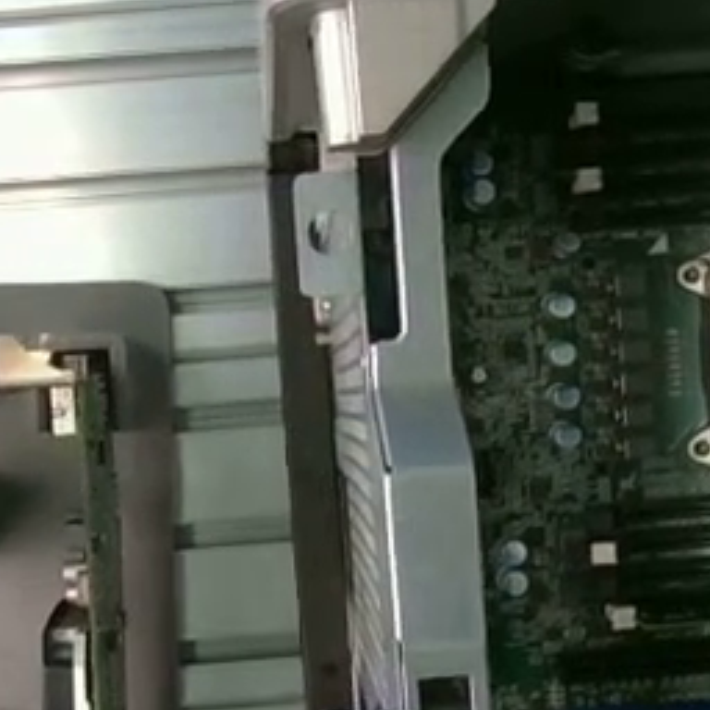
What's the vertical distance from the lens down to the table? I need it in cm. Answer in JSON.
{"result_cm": 36.9}

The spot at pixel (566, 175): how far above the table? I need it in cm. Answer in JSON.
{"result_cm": 2.2}

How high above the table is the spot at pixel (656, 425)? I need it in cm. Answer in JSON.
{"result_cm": 1.8}

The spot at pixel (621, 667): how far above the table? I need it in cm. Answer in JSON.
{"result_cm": 2.0}

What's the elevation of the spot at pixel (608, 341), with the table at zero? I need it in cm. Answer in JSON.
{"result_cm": 1.8}

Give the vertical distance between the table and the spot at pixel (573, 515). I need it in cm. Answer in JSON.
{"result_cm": 1.8}

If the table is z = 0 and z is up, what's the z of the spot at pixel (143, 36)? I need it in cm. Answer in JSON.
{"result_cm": 0.0}

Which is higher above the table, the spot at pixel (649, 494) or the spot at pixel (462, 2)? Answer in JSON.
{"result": "spot at pixel (462, 2)"}

